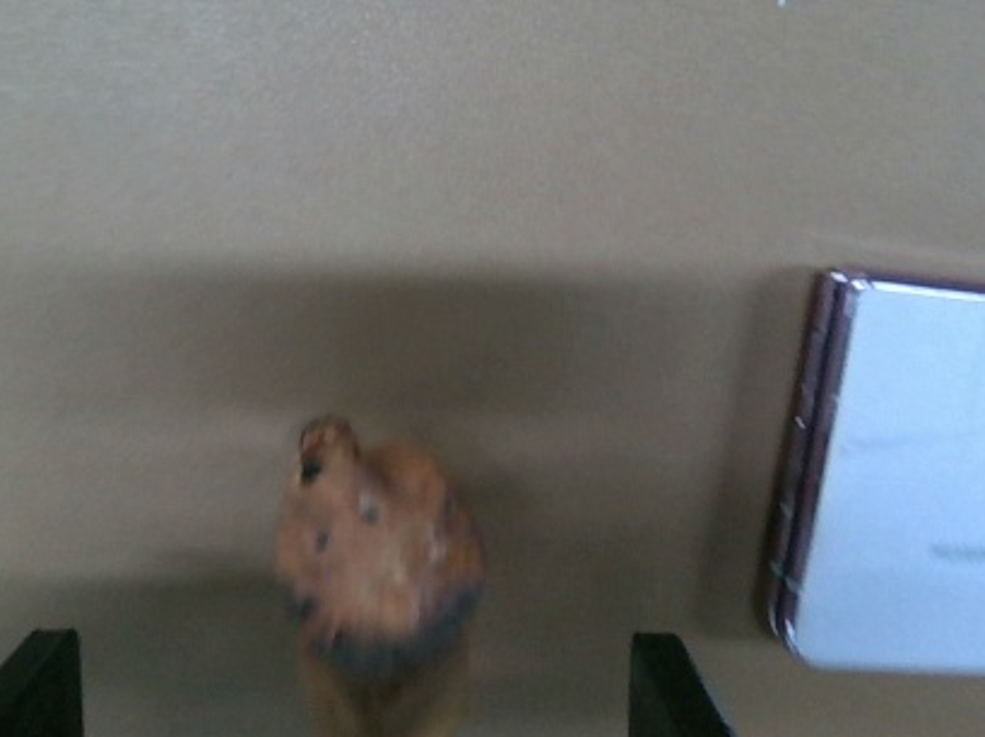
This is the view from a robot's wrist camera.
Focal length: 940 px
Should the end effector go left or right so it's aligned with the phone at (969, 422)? Right.
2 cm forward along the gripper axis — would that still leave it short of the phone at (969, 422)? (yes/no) Yes.
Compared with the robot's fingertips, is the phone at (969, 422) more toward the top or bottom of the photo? Top.
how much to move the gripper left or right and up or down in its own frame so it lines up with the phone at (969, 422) Right: 12.7 cm, up: 3.4 cm.
